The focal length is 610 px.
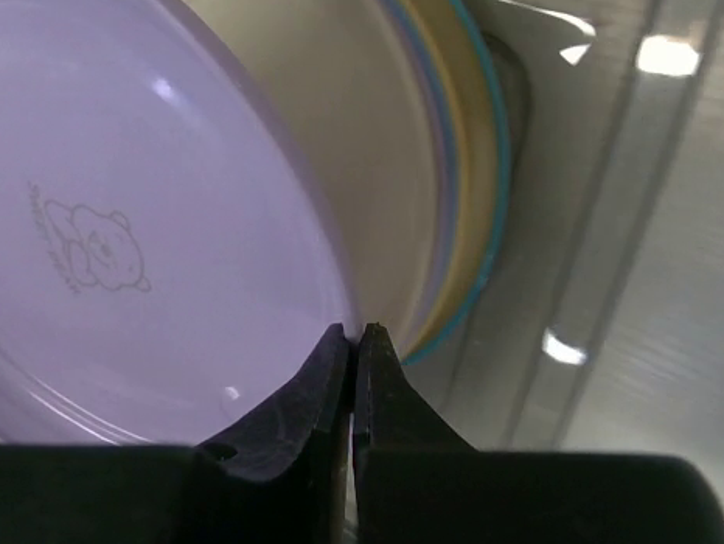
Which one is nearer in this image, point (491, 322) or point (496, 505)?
point (496, 505)

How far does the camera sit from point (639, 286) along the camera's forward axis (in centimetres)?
22.1

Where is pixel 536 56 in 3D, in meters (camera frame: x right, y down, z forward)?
(0.064, -0.079, 0.219)

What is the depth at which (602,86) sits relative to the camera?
209 millimetres

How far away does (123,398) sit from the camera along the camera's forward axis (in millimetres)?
218

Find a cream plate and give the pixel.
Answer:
(322,126)

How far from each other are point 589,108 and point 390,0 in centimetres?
8.0

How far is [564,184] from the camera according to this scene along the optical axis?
22.5 centimetres

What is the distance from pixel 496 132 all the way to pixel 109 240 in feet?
0.432

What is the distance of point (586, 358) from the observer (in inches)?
9.42

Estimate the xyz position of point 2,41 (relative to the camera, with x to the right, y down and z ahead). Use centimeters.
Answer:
(-9.7, -6.2, 16.5)

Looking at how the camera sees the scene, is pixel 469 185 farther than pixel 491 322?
No

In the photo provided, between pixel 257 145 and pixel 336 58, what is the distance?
0.235ft

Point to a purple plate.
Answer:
[75,205]

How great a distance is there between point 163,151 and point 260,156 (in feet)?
0.101

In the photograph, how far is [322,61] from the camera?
207mm

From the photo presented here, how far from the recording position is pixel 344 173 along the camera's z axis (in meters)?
0.210

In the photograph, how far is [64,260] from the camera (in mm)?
199

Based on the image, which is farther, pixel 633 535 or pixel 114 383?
pixel 114 383
